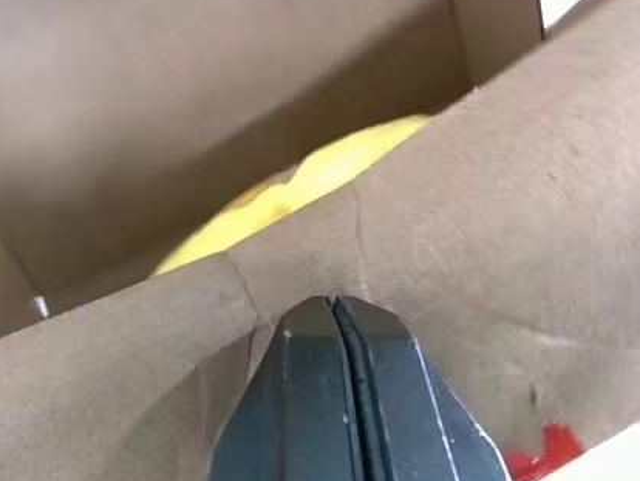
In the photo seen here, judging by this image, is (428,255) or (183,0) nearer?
(428,255)

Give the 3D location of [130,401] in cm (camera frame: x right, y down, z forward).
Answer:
(-3.0, 2.5, 9.4)

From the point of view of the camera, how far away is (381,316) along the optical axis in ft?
0.276

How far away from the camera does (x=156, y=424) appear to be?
93 millimetres

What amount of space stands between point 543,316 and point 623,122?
3.4 centimetres

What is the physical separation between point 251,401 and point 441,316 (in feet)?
0.143

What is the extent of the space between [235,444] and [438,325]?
48mm

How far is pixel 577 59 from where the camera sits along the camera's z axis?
0.107 meters

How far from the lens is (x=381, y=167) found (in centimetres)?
10.8

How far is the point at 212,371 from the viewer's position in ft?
0.318

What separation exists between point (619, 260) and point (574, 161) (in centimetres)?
1.8

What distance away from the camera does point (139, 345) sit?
96 mm

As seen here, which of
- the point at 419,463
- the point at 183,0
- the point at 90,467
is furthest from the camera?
the point at 183,0

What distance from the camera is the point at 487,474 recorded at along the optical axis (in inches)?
2.42

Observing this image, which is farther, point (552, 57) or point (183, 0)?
point (183, 0)

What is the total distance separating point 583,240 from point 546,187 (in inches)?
0.41

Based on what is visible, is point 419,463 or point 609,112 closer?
point 419,463

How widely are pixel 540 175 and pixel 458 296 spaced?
0.024 meters

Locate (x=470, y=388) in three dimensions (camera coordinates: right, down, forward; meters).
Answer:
(0.025, 0.025, 0.101)

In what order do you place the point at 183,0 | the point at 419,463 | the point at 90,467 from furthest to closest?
the point at 183,0, the point at 90,467, the point at 419,463

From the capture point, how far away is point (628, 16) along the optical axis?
10.5 cm

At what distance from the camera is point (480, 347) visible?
0.102 m

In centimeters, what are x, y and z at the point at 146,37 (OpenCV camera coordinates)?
(-6.4, -7.5, 22.6)
